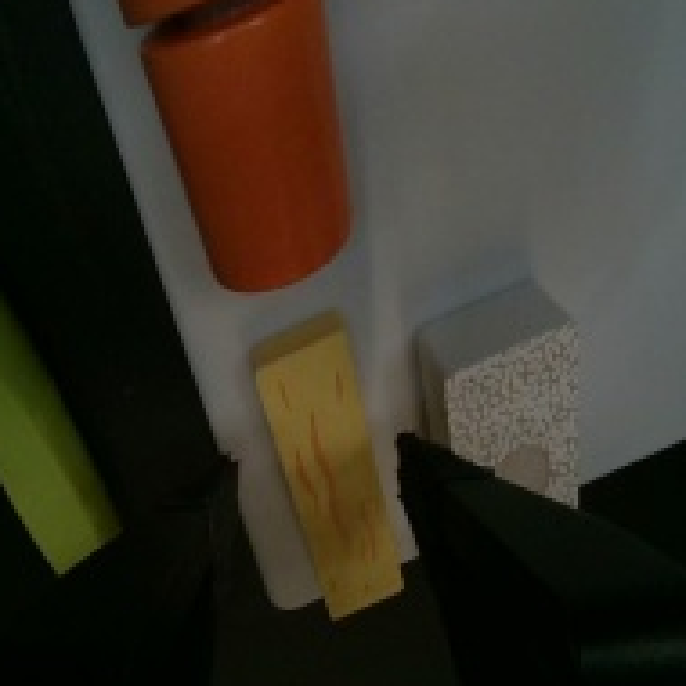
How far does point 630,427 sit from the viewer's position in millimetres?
182

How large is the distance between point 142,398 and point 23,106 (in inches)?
2.42

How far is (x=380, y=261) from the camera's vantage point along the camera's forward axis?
150 mm

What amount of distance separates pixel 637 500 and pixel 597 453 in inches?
1.05

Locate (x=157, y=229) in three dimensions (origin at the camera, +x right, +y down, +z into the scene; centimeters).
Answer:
(-4.5, -2.1, 13.6)

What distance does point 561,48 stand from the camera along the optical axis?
0.454ft

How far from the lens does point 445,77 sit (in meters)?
0.136

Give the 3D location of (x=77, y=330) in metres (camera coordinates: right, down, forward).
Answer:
(-0.069, -0.002, 0.143)

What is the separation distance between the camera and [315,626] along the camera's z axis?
198mm

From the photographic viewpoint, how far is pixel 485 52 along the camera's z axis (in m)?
0.136

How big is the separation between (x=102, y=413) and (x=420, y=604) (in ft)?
0.392

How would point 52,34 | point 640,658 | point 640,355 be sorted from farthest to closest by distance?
point 640,355 → point 52,34 → point 640,658

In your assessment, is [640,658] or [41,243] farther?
[41,243]

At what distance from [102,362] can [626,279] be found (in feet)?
0.476

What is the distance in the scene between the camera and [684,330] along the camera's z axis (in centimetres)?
17.2

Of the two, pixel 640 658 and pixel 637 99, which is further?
pixel 637 99

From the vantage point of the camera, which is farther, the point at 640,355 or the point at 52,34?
the point at 640,355

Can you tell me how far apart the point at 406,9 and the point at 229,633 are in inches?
6.15

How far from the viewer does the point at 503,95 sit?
0.140 m

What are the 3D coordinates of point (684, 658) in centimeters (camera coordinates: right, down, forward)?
(4.4, 3.0, 7.3)

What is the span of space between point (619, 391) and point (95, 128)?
15.6 centimetres

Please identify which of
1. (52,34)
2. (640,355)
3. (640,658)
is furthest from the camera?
(640,355)

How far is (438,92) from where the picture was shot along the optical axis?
137mm
